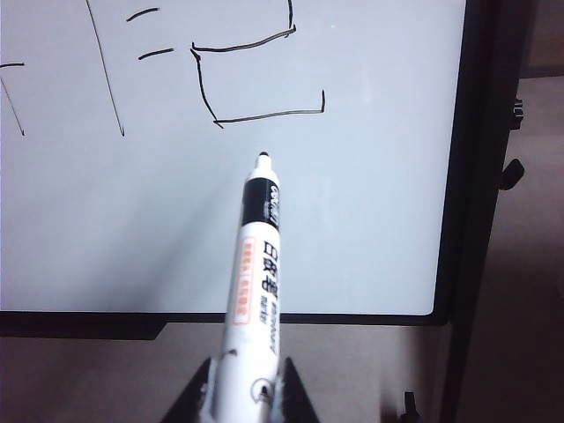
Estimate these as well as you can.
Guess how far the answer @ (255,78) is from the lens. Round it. 31 cm
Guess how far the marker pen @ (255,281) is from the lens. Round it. 11 cm
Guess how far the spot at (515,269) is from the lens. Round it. 139 cm
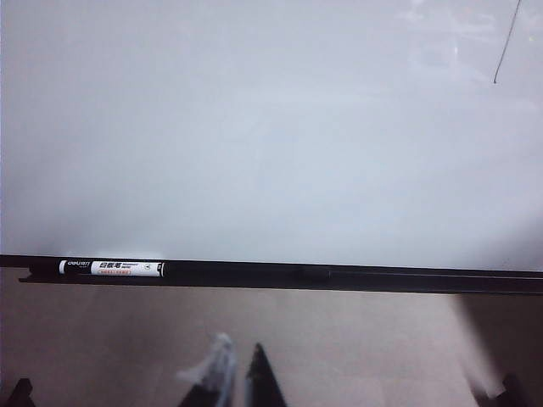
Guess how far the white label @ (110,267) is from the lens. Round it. 43 cm
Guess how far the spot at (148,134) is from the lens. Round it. 37 cm
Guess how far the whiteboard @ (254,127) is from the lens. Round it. 37 cm
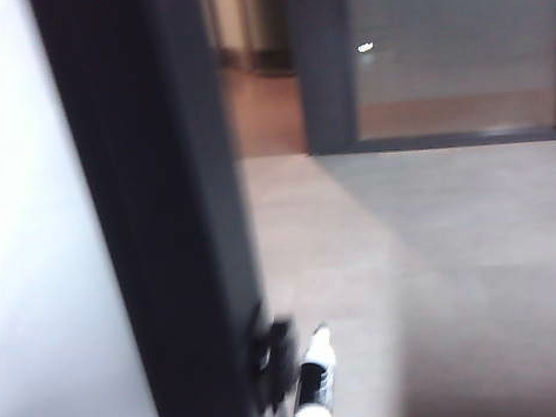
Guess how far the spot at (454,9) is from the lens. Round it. 257 cm
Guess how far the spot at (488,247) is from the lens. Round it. 193 cm
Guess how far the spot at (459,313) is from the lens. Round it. 160 cm
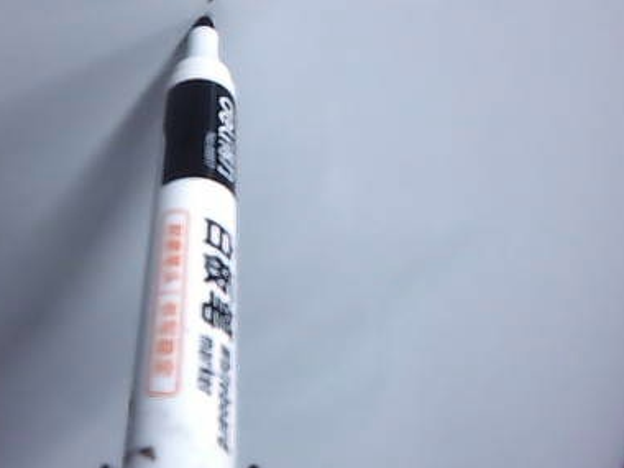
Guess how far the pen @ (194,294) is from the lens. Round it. 11 cm
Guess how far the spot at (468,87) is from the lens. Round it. 18 cm
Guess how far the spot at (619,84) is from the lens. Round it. 17 cm
